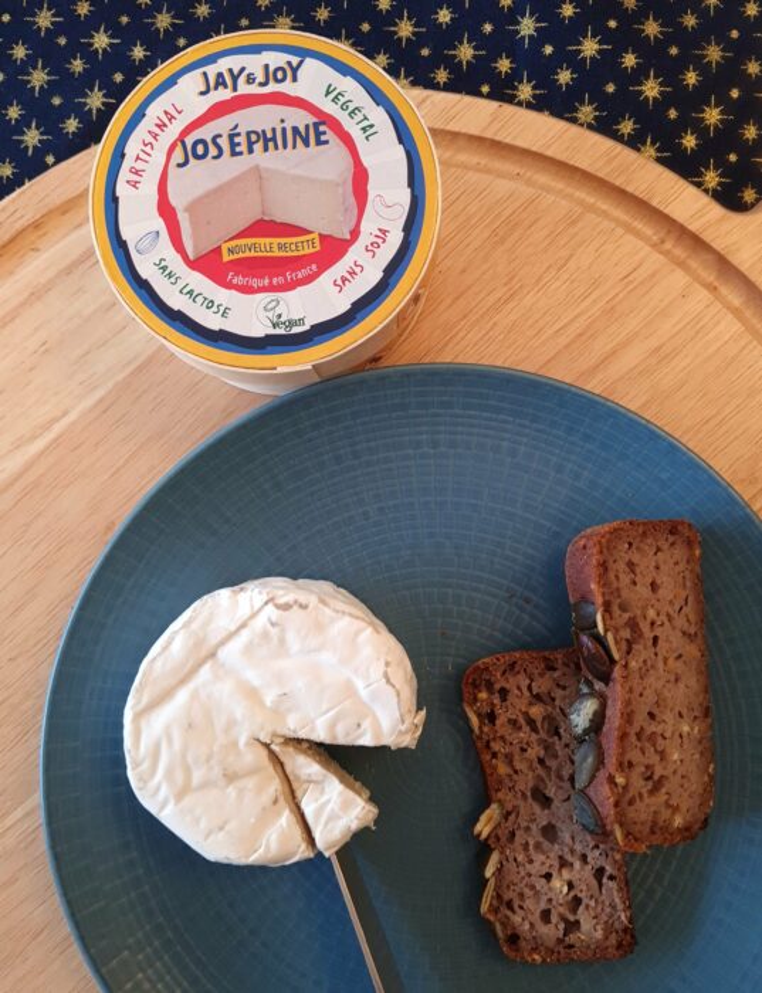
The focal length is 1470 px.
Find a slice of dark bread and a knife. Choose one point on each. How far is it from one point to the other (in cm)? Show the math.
Slice of dark bread: pixel (646, 677), depth: about 42.4 cm
Knife: pixel (366, 924), depth: about 43.5 cm
Difference across the image: about 11.0 cm
Depth difference = 43.5 - 42.4 = 1.1 cm
Total distance = sqrt(difference across the image^2 + depth difference^2) = sqrt(11.0^2 + 1.1^2) = 11.1 cm
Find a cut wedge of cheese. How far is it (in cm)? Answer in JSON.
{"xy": [263, 719], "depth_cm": 41.6}
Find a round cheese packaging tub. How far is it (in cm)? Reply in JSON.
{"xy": [267, 207], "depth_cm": 40.1}
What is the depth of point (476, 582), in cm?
44.8
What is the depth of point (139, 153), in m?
0.401
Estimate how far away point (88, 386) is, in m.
0.457
